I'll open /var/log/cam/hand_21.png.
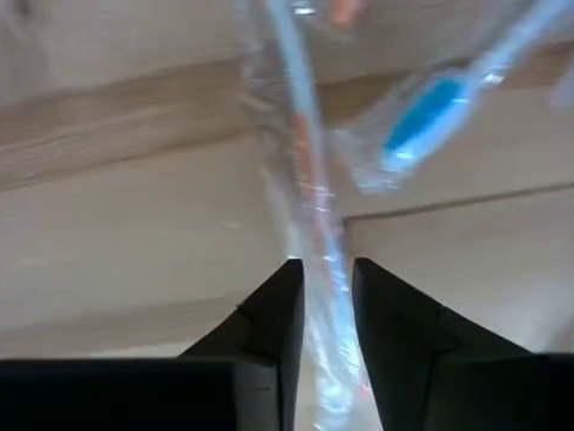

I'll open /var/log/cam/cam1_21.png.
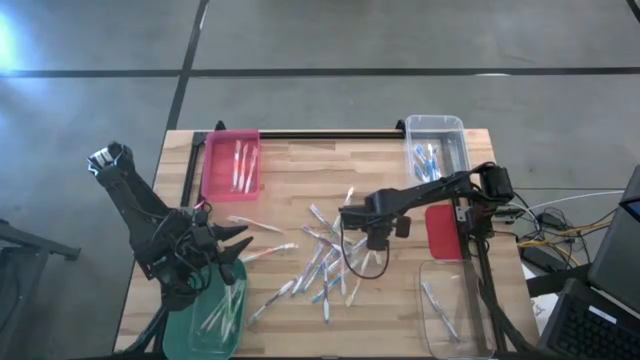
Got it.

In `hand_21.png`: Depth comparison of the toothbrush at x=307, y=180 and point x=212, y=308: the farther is point x=212, y=308.
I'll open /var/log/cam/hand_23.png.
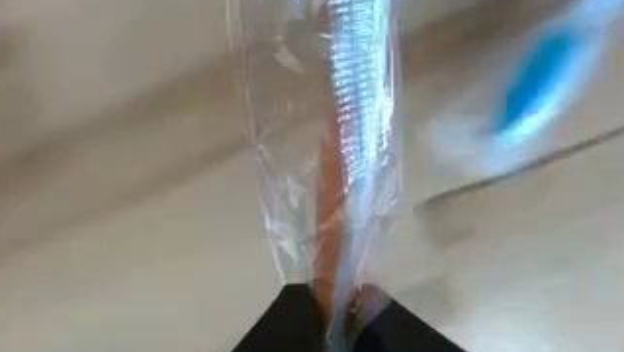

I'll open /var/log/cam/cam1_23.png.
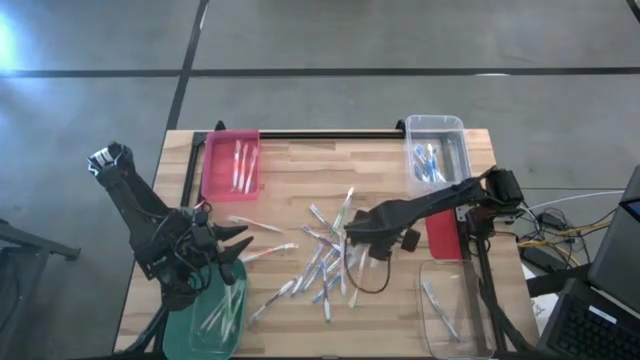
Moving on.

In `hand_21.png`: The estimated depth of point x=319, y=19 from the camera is 10.4 centimeters.
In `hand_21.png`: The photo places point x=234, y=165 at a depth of 12.3 centimeters.
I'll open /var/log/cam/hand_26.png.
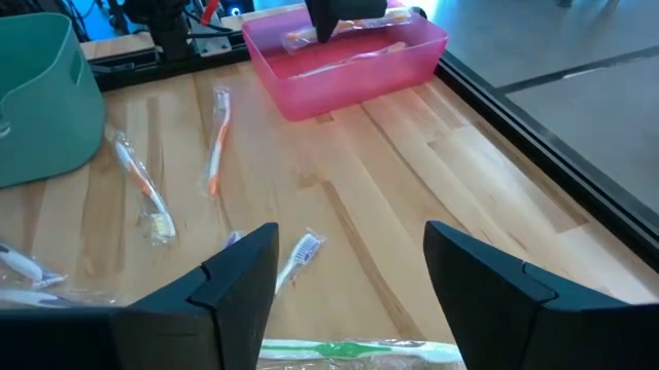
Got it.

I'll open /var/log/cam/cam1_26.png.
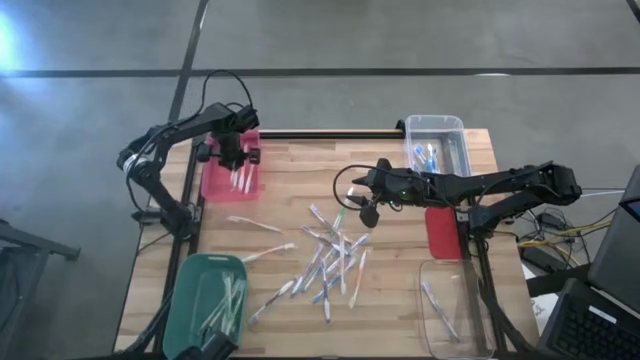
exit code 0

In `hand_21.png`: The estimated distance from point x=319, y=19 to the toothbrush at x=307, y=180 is 4.6 centimeters.
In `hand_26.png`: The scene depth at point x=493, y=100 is 44.0 centimeters.
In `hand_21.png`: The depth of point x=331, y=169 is 12.2 centimeters.
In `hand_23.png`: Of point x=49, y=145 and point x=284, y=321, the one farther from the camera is point x=49, y=145.
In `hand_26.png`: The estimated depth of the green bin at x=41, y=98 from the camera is 32.5 centimeters.
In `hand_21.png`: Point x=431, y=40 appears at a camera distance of 10.4 centimeters.
